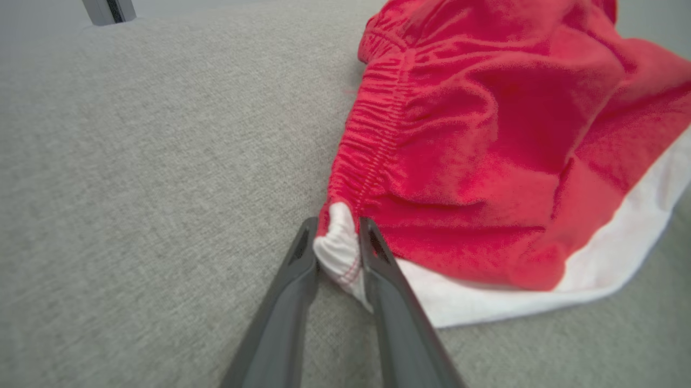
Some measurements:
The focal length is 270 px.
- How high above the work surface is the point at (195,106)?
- ~0.0cm
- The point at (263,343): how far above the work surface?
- ~2.3cm
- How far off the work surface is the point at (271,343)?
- ~2.3cm
